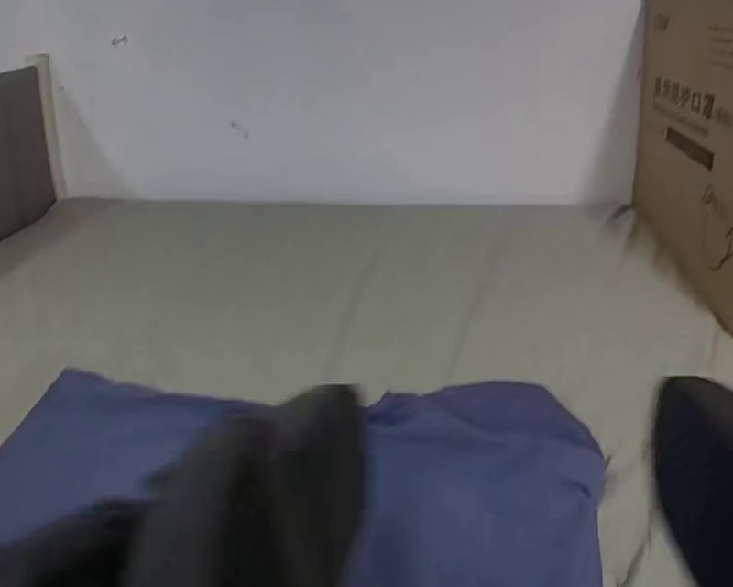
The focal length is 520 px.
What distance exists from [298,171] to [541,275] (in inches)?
25.18

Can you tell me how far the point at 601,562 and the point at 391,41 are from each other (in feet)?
3.30

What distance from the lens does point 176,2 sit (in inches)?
41.74

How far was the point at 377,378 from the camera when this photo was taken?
635 millimetres

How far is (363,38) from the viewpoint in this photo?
102.5 cm

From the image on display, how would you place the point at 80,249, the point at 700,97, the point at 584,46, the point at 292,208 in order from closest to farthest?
the point at 700,97, the point at 584,46, the point at 80,249, the point at 292,208

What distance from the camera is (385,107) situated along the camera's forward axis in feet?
3.58

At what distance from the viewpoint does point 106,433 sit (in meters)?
0.56

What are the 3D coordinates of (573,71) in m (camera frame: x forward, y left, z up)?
(0.974, -0.433, 0.468)

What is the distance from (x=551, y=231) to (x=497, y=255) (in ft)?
0.52

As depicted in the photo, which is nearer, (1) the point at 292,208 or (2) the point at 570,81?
(2) the point at 570,81

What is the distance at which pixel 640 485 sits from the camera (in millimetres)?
435

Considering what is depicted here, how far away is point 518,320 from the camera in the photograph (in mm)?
714

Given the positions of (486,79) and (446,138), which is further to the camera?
(446,138)

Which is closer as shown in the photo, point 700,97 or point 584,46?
point 700,97

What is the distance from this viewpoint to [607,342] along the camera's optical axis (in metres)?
0.64

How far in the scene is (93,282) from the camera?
2.900 feet

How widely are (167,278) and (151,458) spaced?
1.405ft

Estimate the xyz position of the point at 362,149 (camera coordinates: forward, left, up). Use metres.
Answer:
(1.146, 0.015, 0.320)

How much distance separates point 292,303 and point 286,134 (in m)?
0.52

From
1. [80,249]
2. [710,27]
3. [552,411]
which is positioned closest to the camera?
[552,411]

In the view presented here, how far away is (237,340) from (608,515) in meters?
0.51

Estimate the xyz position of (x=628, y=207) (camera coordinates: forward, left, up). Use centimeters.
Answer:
(105.0, -58.1, 17.8)
